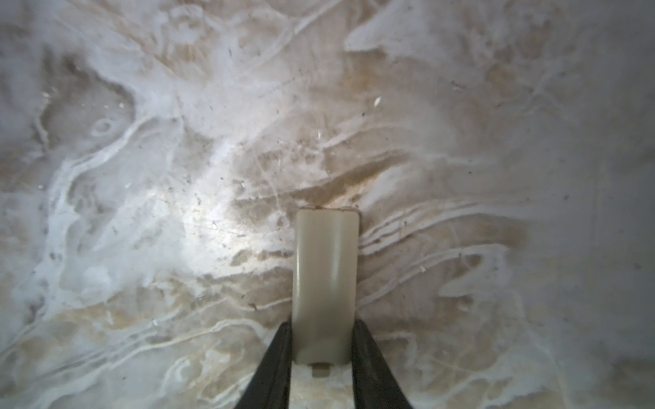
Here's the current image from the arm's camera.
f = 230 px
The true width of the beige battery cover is 23 millimetres.
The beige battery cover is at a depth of 84 millimetres.
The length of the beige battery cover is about 55 millimetres.
